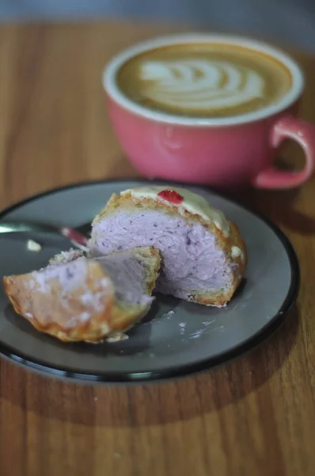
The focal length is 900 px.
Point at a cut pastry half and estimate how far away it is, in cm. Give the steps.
Location: (177, 240)
Opposite edges: (108, 204), (242, 275)
Apparent span = √((242 − 108)² + (275 − 204)²) = 152 px
True span ≈ 6.8 cm
Distance from the camera = focal length × true span / apparent span = 900 × 6.8 / 152 = 40.3 cm
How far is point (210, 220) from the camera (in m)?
0.396
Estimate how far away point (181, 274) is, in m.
0.405
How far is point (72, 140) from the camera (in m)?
0.525
